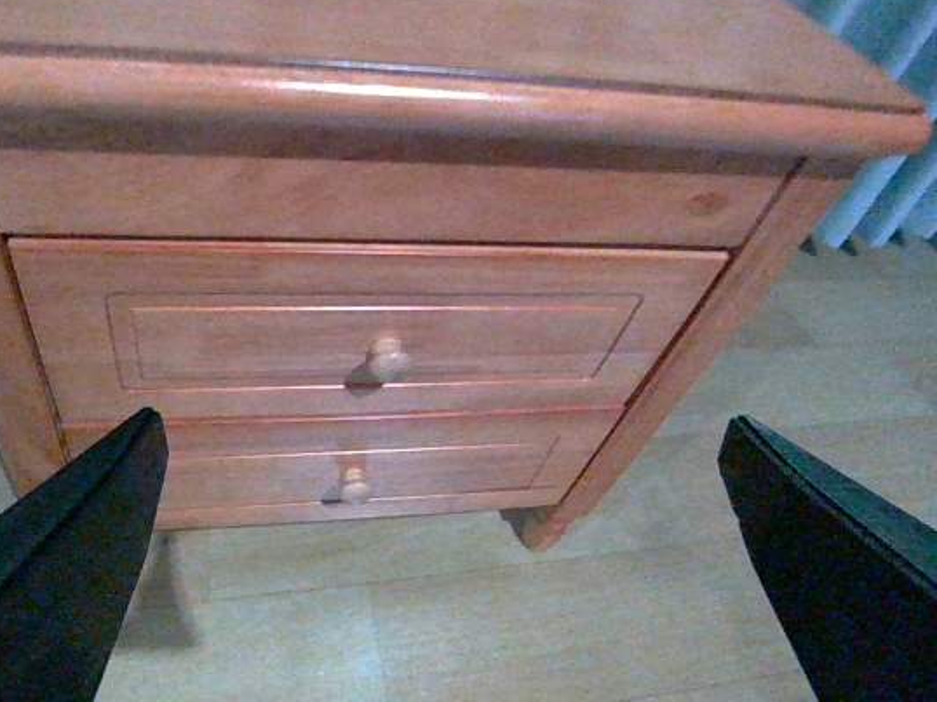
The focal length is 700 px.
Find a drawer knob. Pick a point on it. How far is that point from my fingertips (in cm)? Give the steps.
Where the fingertips would meet: pixel (440, 440), depth ≈ 10.2 cm
Drawer knob: pixel (389, 363), depth ≈ 37.6 cm
Ahead = object depth - fingertip depth = 37.6 - 10.2 = 27.4 cm
Right of the fingertips ≈ -0.3 cm
Down from the fingertips ≈ 1.6 cm
Straight-line distance = √(ahead² + right² + down²) = √(27.4² + (-0.3)² + 1.6²) = 27.4 cm
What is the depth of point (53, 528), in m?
0.073
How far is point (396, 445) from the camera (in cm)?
47.3
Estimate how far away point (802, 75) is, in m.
0.326
